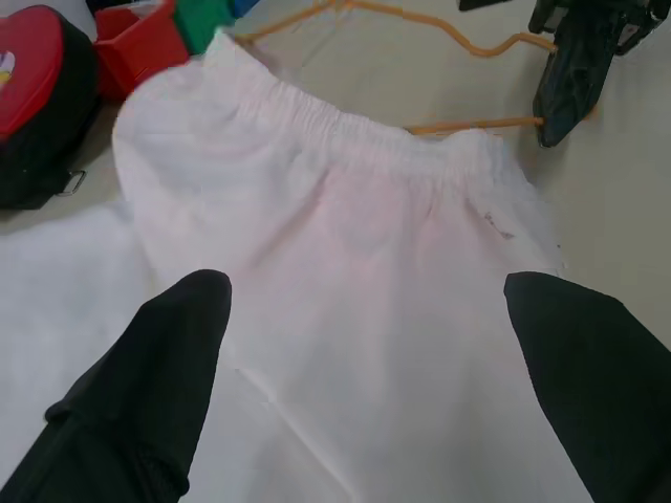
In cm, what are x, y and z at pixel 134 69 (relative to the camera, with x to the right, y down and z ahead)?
(-23.4, -21.5, 47.6)

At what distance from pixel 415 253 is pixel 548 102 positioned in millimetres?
107

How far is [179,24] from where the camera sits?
527mm

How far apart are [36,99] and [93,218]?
5.38 inches

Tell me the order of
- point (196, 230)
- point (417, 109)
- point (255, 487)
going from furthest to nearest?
point (417, 109) > point (196, 230) > point (255, 487)

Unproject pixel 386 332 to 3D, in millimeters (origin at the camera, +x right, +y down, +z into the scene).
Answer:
(26, 40, 212)

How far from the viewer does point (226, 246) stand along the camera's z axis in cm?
26.9

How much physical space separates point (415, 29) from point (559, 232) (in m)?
0.323

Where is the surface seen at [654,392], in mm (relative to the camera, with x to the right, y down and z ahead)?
(47, 20, 60)

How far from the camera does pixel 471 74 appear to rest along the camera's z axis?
36.5cm

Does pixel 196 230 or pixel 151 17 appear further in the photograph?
pixel 151 17

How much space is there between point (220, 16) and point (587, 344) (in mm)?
654

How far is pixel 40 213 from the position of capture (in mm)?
395

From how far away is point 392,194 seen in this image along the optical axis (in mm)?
266

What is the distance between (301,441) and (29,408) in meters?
0.167

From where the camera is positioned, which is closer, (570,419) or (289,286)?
(570,419)

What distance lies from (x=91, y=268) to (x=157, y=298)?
10.09 inches

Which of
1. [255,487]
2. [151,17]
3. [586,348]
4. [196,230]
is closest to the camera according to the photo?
[586,348]

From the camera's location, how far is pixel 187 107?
1.183 feet

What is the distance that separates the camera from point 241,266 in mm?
257

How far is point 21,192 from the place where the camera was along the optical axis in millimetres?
389

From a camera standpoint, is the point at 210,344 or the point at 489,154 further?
the point at 489,154

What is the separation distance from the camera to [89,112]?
40.7 centimetres
